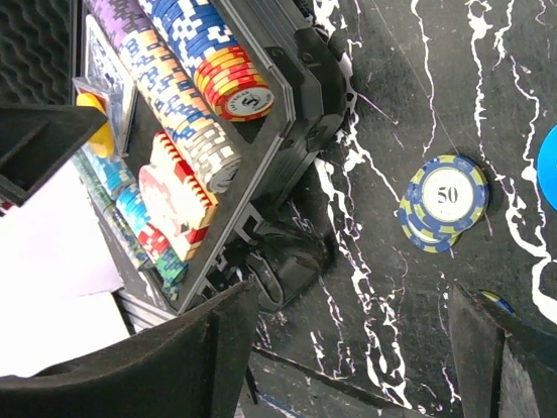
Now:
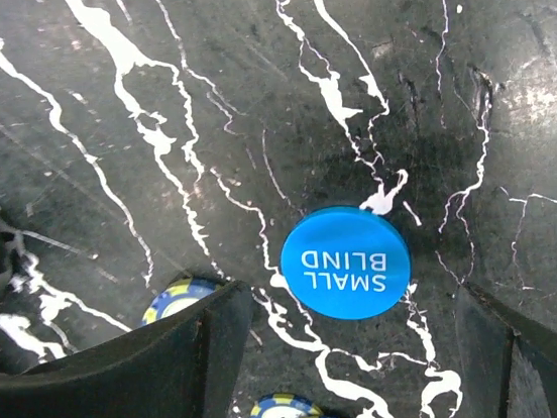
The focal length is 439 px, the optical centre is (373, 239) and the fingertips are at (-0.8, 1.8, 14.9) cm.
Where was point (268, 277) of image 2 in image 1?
[522, 168]
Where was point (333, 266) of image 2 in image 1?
out of view
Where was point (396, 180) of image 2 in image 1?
out of view
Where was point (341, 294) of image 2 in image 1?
out of view
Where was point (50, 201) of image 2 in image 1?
[385, 71]
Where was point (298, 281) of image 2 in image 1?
[548, 173]
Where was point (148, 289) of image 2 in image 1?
[423, 159]
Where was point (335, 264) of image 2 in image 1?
out of view
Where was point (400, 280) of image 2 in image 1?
out of view
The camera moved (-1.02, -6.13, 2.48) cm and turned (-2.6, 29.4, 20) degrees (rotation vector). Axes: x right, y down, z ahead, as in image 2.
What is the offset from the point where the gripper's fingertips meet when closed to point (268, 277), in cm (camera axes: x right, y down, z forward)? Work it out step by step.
Same point in image 1: (522, 168)
Lens distortion: small
With the camera's turn undone = (522, 168) rotated by (2.6, -29.4, -20) degrees = (259, 142)
Parallax in y = 142 − 277 = -135 px
Pixels from centre = 142 − 239 = -97 px
Depth = (focal length × move down − pixels from centre × move ahead) / parallax = (439 × (-6.13) − (-97) × 2.48) / (-135) = (-2691.07 − (-240.56)) / (-135) = -2450.51 / (-135) = 18.2 cm
Right of the camera = (x − centre x) × depth / focal length = (268 − 373) × 18.2 / 439 = -4.4 cm
Down from the camera = (y − centre y) × depth / focal length = (277 − 239) × 18.2 / 439 = 1.6 cm
Offset = (right, down, depth) − fingertips = (-4.4, 1.6, 18.2) − (-0.8, 1.8, 14.9) = (-3.6, -0.2, 3.3) cm
Between the fingers? no
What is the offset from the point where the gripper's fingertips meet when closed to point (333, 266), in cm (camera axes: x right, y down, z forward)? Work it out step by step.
Same point in image 1: out of view, so can't triangulate
Depth by eye ≈ 16.7 cm
Right of the camera = (x − centre x) × depth / focal length = (333 − 373) × 16.7 / 439 = -1.5 cm
Down from the camera = (y − centre y) × depth / focal length = (266 − 239) × 16.7 / 439 = 1.0 cm
Offset = (right, down, depth) − fingertips = (-1.5, 1.0, 16.7) − (-0.8, 1.8, 14.9) = (-0.7, -0.8, 1.8) cm
Between the fingers? no
